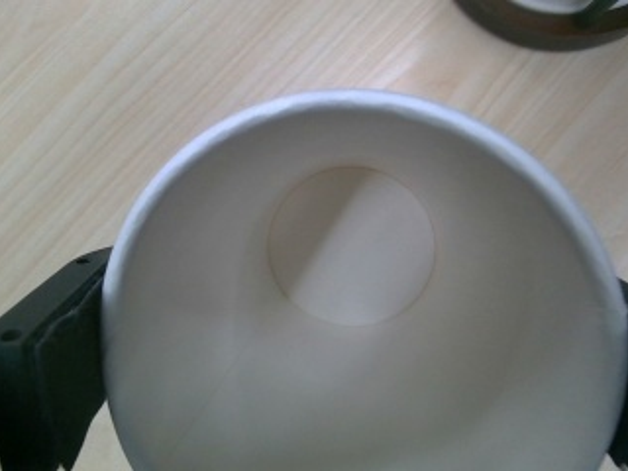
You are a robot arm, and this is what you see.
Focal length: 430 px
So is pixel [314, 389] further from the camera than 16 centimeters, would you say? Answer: no
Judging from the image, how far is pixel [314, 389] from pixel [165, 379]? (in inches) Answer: About 1.5 inches, straight-line.
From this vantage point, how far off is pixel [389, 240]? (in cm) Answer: Looks like 13.7 centimeters.
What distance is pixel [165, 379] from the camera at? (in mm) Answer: Maybe 83 millimeters.
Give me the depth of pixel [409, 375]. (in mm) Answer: Looks like 99 millimeters.
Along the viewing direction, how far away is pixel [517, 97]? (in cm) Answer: Maybe 19.3 centimeters.
